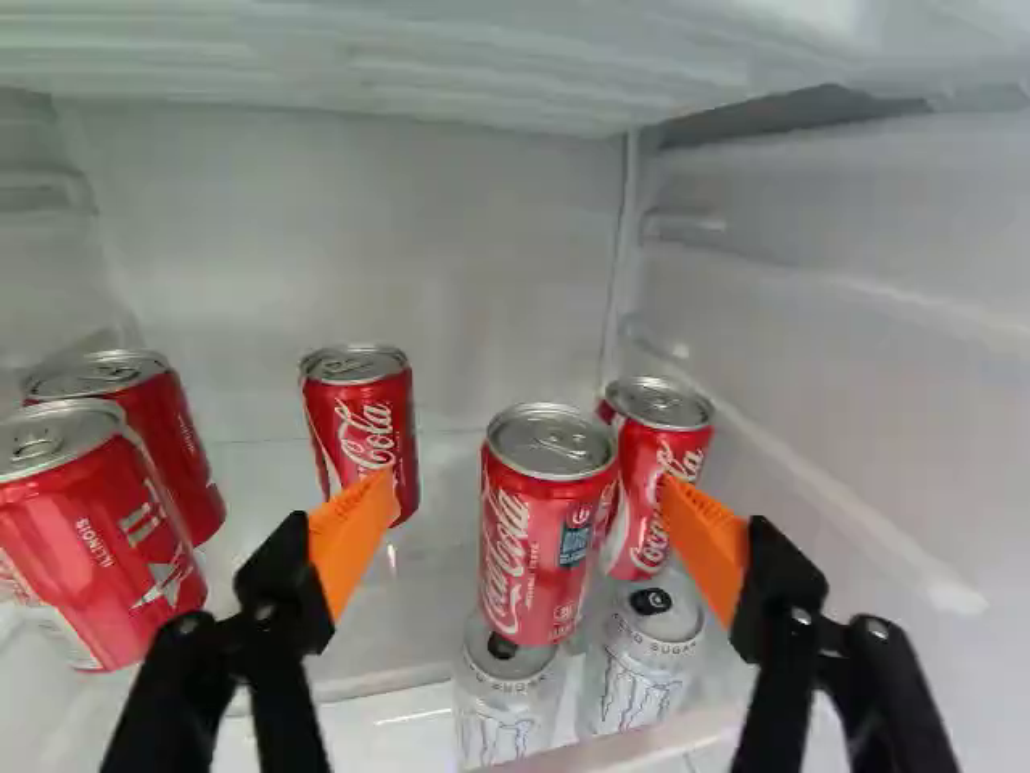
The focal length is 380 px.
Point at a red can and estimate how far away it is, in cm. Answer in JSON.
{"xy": [549, 454], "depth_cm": 14.7}
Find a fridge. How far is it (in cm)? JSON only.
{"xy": [556, 200], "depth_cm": 31.4}
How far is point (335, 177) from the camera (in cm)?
27.1
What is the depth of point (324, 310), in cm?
30.5
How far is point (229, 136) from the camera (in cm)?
24.5
